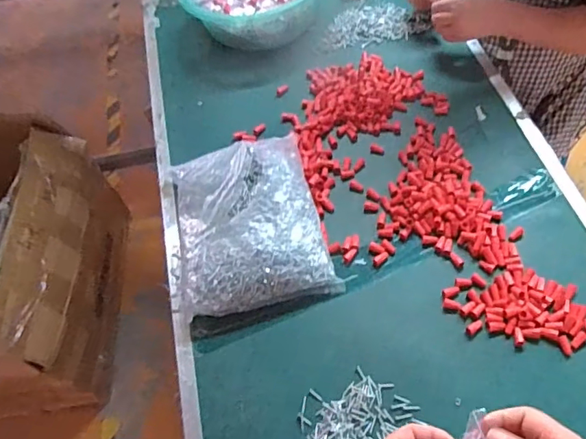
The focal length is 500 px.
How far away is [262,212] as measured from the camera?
697 mm

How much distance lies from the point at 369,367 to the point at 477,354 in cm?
13.7

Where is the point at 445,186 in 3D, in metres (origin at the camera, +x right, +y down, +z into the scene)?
(0.229, -0.049, 0.720)

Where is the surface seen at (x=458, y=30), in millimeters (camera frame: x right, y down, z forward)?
(276, -313, 794)

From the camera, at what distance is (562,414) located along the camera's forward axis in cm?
54.7

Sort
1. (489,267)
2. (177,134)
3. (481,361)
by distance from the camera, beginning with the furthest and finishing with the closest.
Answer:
(177,134) > (489,267) > (481,361)

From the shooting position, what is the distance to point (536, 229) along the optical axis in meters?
0.669

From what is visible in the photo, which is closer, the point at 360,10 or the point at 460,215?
the point at 460,215

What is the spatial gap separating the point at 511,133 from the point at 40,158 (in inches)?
43.82

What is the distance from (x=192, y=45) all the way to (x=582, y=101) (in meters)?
0.787

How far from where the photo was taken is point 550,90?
0.939 meters

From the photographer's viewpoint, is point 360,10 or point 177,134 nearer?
point 177,134

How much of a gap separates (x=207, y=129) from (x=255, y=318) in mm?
379

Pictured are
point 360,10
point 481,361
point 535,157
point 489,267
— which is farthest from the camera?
point 360,10

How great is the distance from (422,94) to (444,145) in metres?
0.119

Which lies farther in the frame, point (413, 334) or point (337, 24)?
point (337, 24)

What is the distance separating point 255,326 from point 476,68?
58.7 centimetres

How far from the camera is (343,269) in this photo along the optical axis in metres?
0.688

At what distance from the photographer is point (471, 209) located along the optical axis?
0.692 metres

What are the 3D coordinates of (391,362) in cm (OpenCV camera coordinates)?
(12.5, 17.9, 61.0)

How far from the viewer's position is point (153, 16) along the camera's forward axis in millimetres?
1088

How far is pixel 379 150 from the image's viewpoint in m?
0.792

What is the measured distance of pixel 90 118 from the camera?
210.1 centimetres
